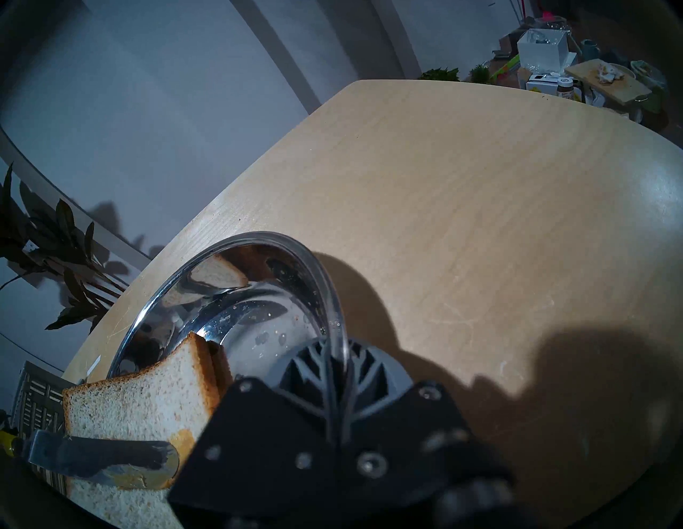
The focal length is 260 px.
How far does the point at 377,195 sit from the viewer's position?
0.604 ft

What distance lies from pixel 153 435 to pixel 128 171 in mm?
1632

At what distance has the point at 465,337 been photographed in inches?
4.18

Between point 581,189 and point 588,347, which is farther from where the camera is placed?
point 581,189

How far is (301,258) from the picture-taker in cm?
11.8

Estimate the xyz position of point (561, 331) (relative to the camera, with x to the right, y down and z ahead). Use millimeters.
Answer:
(86, 26, 88)

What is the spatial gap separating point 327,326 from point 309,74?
1744 millimetres

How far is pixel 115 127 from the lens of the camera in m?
1.09

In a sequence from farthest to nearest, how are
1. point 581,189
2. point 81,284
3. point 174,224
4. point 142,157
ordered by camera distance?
point 174,224 → point 142,157 → point 81,284 → point 581,189

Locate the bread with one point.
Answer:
(140,407)

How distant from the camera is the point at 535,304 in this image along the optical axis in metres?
0.10

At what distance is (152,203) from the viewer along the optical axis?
1.38 m

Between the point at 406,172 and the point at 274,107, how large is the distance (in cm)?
137.8

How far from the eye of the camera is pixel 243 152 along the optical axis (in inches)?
52.31

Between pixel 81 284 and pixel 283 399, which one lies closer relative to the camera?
pixel 283 399

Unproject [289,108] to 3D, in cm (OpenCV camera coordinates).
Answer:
(-25.9, -83.0, 130.9)

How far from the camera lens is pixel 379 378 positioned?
0.252ft

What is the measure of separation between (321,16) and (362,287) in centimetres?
180.7
